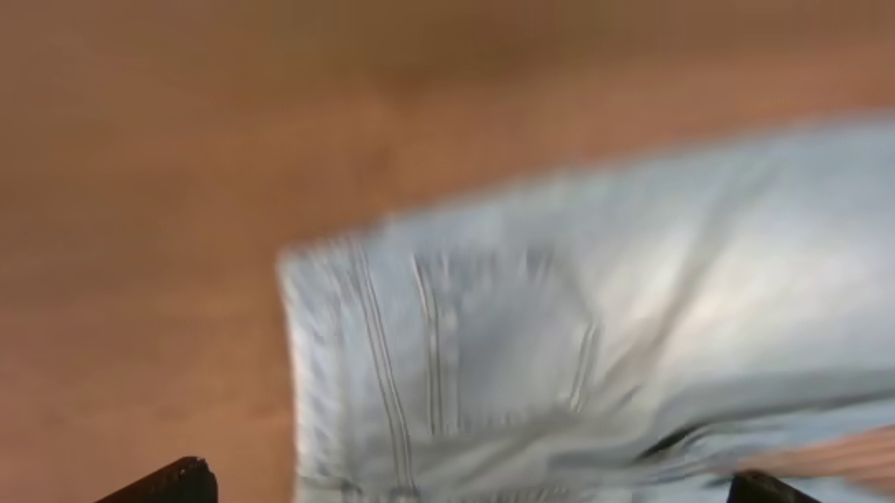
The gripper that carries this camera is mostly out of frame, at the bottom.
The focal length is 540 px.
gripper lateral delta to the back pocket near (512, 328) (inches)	1.1 to the right
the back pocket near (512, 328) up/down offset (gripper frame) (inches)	4.8 down
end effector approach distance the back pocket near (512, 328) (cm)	27.6
